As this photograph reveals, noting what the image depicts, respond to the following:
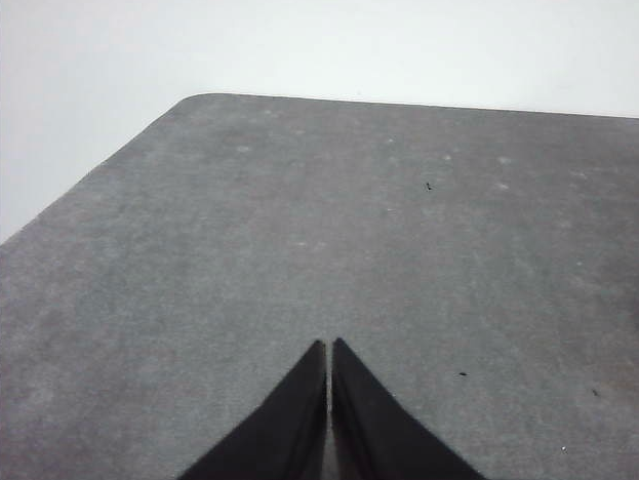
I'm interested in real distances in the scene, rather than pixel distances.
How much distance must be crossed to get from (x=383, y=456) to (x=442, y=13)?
66.9 centimetres

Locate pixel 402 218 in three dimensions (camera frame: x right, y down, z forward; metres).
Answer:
(0.074, -0.019, 0.413)

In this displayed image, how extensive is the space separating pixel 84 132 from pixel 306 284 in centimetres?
59.3

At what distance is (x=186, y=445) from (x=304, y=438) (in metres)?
0.166

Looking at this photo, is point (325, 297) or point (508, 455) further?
point (325, 297)

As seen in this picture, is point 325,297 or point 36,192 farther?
point 36,192

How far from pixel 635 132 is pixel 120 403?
26.90 inches

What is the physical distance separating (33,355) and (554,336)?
1.025 feet

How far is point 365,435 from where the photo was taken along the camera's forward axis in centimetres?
7.8

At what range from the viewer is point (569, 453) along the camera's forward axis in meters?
0.225

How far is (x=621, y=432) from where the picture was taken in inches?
9.26

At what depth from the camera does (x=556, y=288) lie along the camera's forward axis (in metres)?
0.333

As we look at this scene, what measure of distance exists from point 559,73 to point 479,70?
0.111 metres

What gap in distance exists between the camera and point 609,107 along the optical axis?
672mm

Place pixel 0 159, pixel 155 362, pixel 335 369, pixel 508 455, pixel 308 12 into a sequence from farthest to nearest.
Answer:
pixel 0 159, pixel 308 12, pixel 155 362, pixel 508 455, pixel 335 369

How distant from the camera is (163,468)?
21.6cm

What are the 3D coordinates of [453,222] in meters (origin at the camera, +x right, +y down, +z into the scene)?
(0.119, -0.016, 0.410)

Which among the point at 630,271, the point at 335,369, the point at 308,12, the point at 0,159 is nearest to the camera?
the point at 335,369

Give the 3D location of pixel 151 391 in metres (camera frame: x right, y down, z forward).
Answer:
(-0.090, 0.081, 0.252)

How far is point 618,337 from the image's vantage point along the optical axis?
0.292 m

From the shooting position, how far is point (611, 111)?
0.676m

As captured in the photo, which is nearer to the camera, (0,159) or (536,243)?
(536,243)

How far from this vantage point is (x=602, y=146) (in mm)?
573
